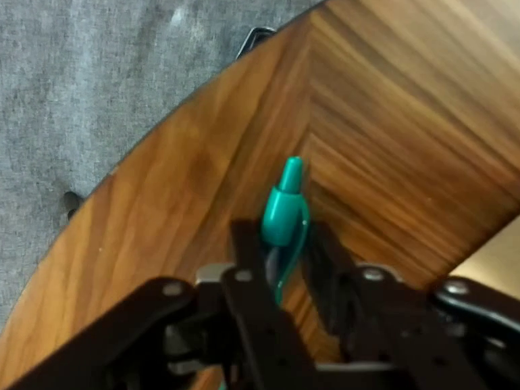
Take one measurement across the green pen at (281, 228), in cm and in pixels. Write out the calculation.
Real span ≈ 1.6 cm
Endpoints: (260, 222), (307, 235)
Span in the image = sqrt((307 - 260)^2 + (235 - 222)^2) = 49 px
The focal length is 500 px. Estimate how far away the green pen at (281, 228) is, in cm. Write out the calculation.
Distance = focal length * real span / span in the image = 500 * 1.6 / 49 = 16.3 cm
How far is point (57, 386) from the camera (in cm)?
8.8
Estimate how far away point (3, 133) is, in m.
0.620
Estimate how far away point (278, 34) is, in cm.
14.5
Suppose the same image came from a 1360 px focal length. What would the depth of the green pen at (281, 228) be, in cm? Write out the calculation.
Distance = focal length * real span / span in the image = 1360 * 1.6 / 49 = 44.4 cm
